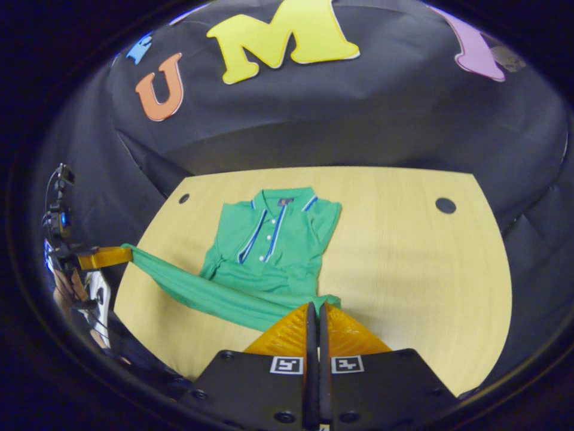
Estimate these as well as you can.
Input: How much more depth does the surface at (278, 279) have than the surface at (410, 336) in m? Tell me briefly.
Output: It's 0.142 m deeper.
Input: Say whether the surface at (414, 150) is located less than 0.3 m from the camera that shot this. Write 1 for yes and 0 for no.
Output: 0
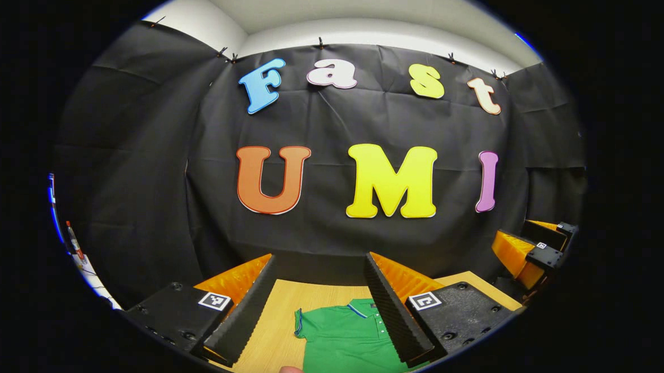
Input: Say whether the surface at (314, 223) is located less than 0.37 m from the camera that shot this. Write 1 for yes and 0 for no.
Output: 0
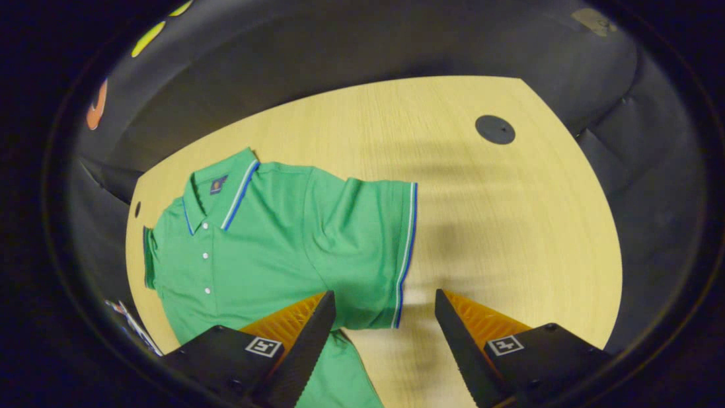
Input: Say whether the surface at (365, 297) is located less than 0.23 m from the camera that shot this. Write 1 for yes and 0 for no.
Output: 1
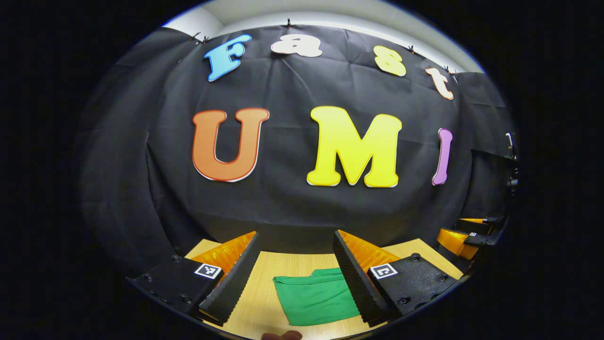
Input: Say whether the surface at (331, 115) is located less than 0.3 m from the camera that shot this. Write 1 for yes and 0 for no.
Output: 0
